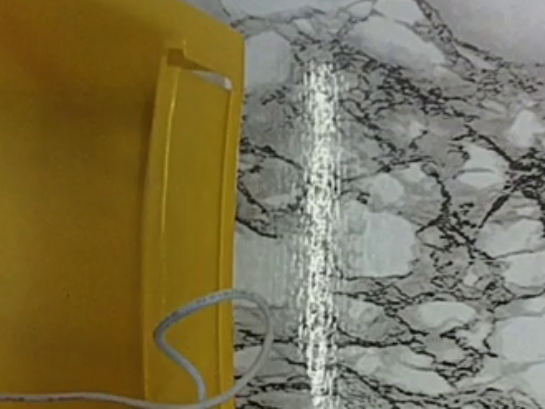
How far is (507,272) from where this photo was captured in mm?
181

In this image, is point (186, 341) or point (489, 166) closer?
point (186, 341)

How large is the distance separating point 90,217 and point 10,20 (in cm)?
7.2

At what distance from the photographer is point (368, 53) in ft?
0.596

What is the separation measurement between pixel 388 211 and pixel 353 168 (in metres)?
0.018

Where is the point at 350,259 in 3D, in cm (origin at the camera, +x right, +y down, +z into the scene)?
(2.5, 1.7, 17.6)

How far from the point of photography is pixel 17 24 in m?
0.114

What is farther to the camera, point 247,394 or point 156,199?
point 247,394

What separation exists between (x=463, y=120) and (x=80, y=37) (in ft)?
0.415

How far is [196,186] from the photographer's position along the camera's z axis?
0.436 feet

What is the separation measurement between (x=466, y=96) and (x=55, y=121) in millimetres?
138

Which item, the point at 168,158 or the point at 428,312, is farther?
the point at 428,312

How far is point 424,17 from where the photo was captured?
0.607 ft

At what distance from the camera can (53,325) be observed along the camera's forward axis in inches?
6.44

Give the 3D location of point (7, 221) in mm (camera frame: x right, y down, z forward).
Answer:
(-84, 5, 164)

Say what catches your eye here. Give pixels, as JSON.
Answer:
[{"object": "thin white cable", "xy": [37, 398]}]

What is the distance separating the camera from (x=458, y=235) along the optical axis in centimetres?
18.0

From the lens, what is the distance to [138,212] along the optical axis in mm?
168
